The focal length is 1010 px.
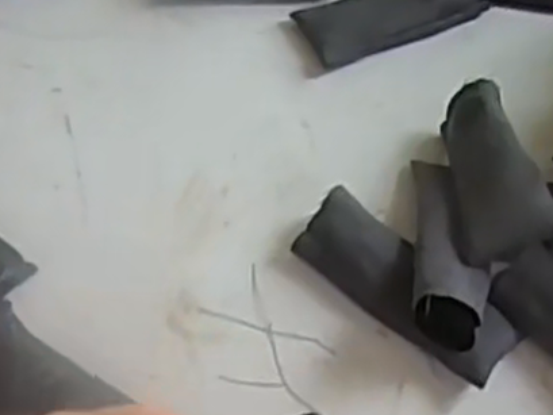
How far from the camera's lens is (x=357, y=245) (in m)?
0.449

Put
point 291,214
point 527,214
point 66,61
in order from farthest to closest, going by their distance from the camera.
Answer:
point 66,61
point 291,214
point 527,214

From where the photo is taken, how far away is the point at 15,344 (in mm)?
423

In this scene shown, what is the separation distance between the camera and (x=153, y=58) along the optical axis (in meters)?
0.534

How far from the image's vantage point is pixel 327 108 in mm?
519

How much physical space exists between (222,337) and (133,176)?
0.098 metres

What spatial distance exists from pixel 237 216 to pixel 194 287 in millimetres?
43

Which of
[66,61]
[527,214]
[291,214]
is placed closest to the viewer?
[527,214]

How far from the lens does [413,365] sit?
0.436 meters

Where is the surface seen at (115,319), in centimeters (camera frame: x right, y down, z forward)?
(-6.9, 4.8, 43.8)

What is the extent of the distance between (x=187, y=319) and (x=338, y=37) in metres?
0.182

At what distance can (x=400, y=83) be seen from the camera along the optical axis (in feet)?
1.734

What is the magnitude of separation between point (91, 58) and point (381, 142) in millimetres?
160

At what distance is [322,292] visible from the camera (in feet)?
1.488

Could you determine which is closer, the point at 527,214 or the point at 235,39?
the point at 527,214

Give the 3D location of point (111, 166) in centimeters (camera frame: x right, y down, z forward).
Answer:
(-8.0, -2.0, 49.1)

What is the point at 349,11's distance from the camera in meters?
0.536

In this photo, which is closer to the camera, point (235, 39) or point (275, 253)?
point (275, 253)

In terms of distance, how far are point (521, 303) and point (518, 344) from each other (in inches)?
0.78

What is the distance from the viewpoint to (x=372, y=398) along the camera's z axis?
1.400 ft

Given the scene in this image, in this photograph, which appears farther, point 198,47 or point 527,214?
point 198,47

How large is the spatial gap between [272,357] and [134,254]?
8.0 cm

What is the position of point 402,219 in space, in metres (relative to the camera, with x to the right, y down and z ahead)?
(0.060, 0.006, 0.482)
